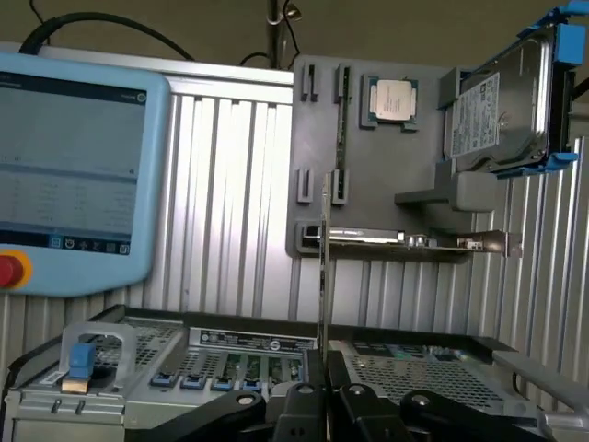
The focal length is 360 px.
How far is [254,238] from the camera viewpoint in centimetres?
39.6

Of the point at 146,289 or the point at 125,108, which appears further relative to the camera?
the point at 146,289

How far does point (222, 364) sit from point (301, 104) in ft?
0.900

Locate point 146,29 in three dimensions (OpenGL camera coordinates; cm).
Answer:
(-18.7, 25.0, -45.7)

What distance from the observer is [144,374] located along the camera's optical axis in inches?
10.27

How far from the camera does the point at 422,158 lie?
0.402 m

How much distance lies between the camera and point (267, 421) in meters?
0.092

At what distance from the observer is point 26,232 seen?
346 mm

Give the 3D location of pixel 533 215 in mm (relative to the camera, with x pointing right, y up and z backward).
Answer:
(281, 12, -421)

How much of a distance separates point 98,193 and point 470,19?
1.437m

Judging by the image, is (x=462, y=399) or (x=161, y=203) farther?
(x=161, y=203)

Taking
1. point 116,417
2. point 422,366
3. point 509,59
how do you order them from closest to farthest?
point 116,417 → point 509,59 → point 422,366

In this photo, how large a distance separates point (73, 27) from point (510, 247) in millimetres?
1448

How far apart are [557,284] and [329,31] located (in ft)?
3.703

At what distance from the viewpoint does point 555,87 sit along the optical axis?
0.836 ft

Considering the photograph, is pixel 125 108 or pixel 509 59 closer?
pixel 509 59

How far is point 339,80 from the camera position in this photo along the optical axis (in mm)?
373

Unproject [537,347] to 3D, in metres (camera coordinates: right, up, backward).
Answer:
(0.286, -0.143, -0.420)

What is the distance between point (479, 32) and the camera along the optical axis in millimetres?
1291

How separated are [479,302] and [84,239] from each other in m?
0.430

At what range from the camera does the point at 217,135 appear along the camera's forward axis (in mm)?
392

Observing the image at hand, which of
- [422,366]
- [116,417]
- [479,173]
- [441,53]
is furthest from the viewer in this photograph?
[441,53]

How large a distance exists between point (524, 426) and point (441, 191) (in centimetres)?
18.1
